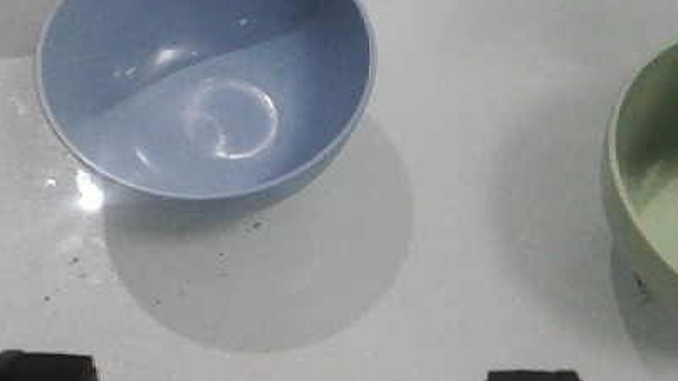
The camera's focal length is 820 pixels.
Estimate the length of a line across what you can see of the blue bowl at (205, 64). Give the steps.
Actual span ≈ 13.2 cm
Edge pixels: (37, 63), (373, 63)
Span in the image = 373 - 37 = 336 px
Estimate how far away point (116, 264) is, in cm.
34.9
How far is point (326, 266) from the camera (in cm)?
34.9
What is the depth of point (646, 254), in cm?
29.4
